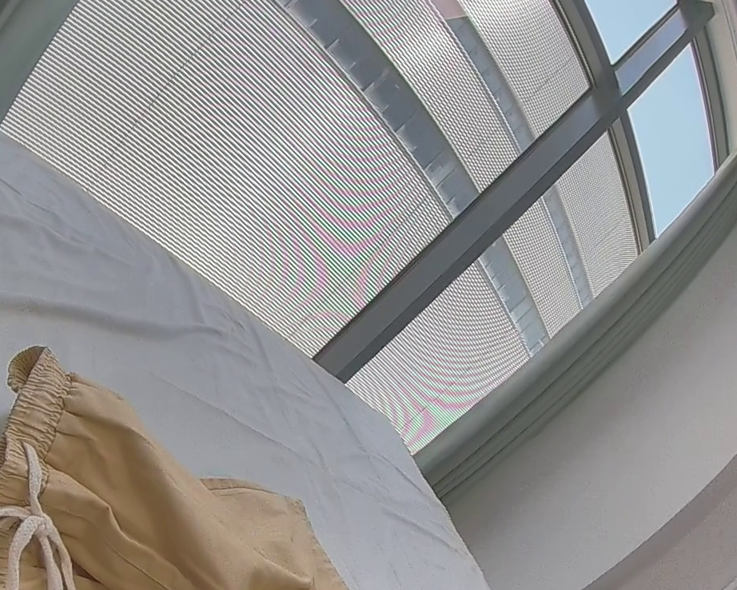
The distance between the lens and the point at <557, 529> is 174.9cm.
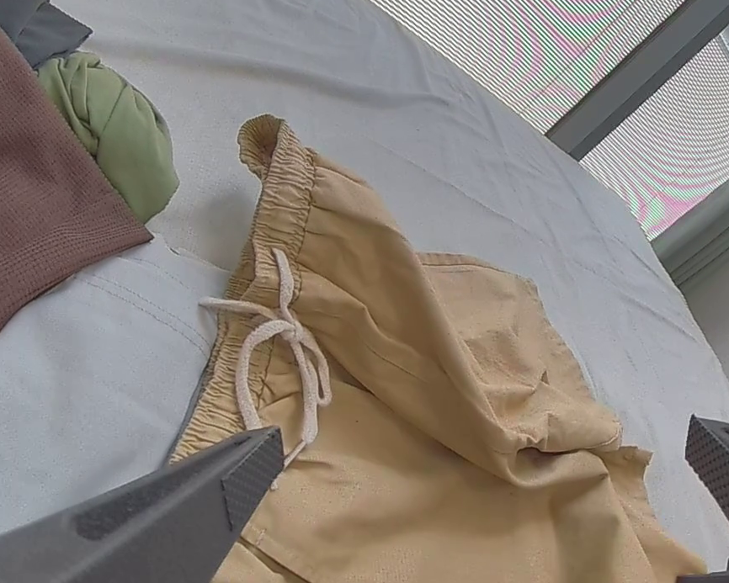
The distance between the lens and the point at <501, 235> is 57.8cm.
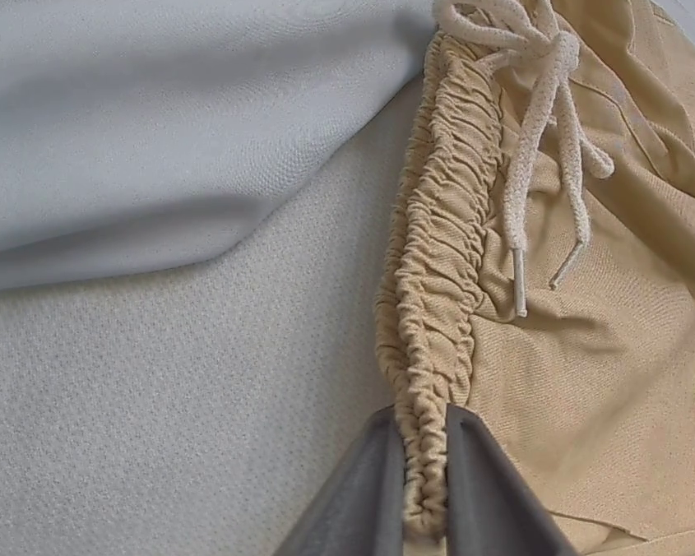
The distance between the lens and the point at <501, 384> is 10.7cm.
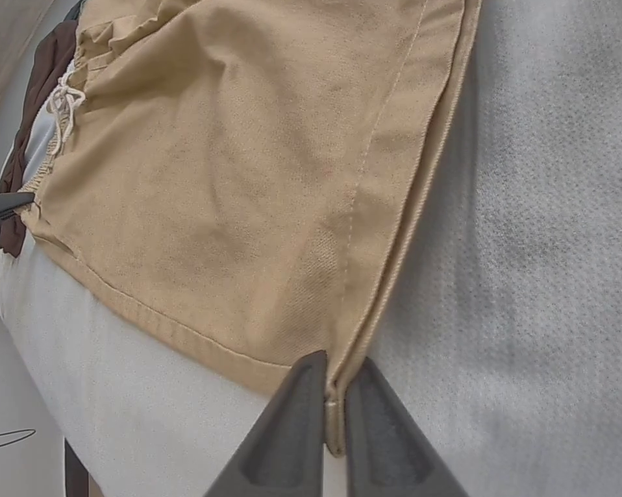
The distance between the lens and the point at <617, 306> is 6.7cm.
